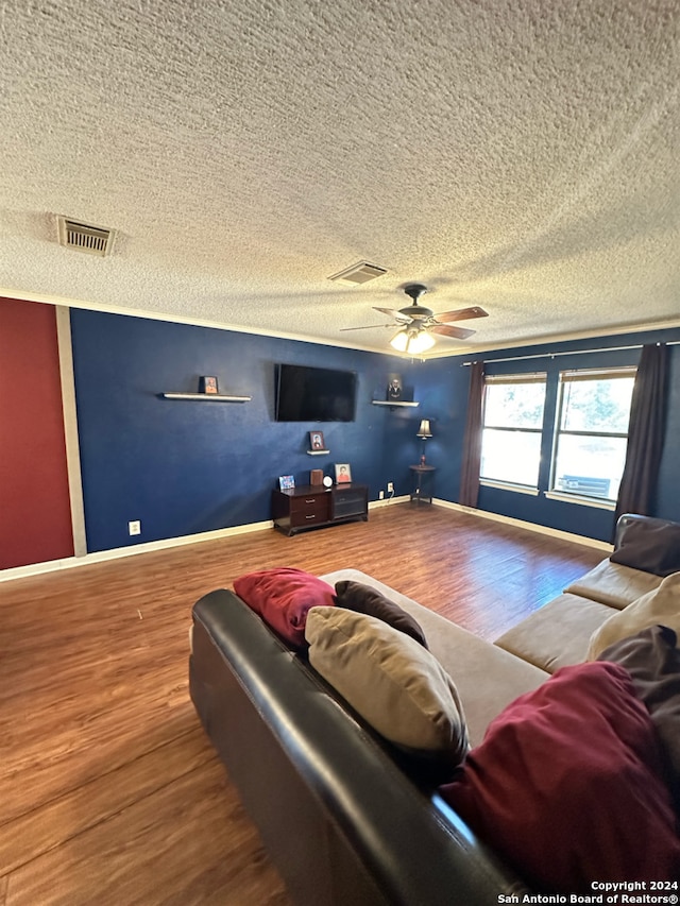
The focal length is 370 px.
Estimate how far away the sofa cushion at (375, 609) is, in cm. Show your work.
Edges: (333, 586), (421, 628)
Actual size ≈ 35.0 cm
Apparent size = sqrt((421 - 333)^2 + (628 - 586)^2) = 98 px
Depth = focal length * actual size / apparent size = 370 * 35.0 / 98 = 132.1 cm
